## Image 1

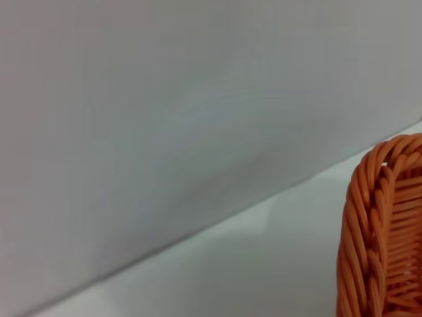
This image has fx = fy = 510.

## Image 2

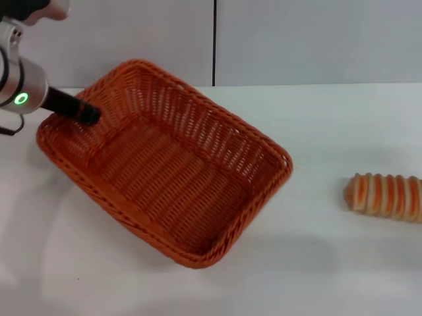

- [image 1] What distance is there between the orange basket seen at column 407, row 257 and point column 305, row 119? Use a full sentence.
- The straight-line distance between the orange basket seen at column 407, row 257 and point column 305, row 119 is 8.7 cm.
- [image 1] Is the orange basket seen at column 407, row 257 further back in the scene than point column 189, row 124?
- Yes.
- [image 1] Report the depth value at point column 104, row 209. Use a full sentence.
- The distance from the camera to point column 104, row 209 comes out to 23.7 cm.
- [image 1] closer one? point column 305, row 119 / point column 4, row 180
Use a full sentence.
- The nearer to the camera, of point column 305, row 119 and point column 4, row 180, is point column 4, row 180.
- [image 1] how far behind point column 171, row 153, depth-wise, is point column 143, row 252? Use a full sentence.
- The camera's distance to point column 143, row 252 is greater than its distance to point column 171, row 153 by 6.3 cm.
